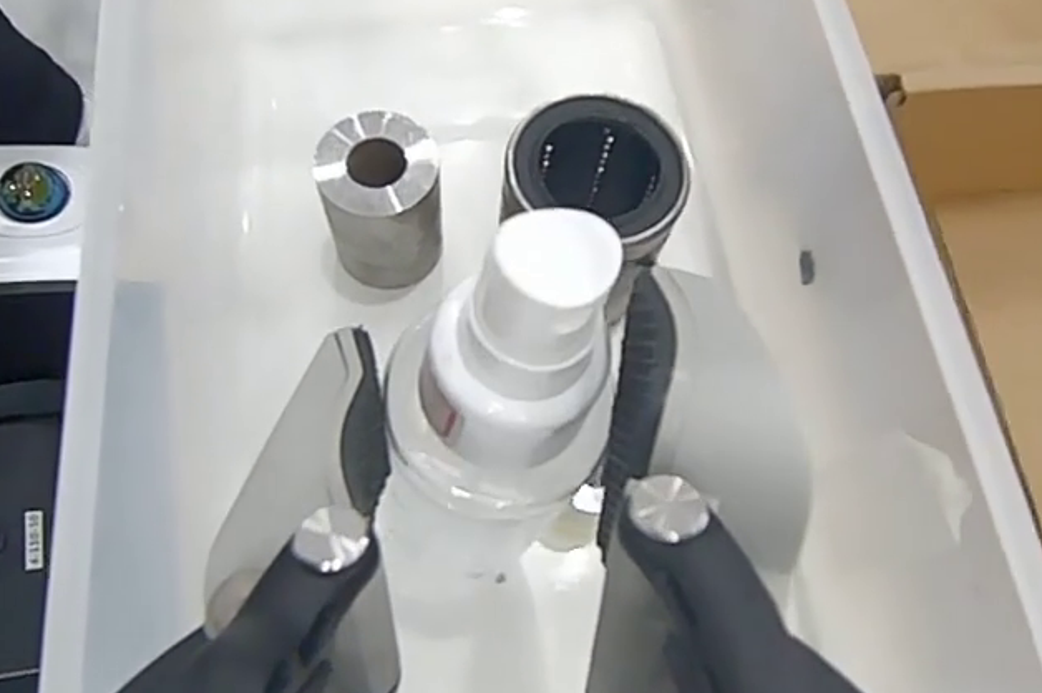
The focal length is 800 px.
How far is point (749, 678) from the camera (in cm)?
7.3
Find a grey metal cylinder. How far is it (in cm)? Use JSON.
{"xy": [374, 196], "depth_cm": 23.6}
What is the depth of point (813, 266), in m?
0.225
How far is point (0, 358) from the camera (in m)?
0.575
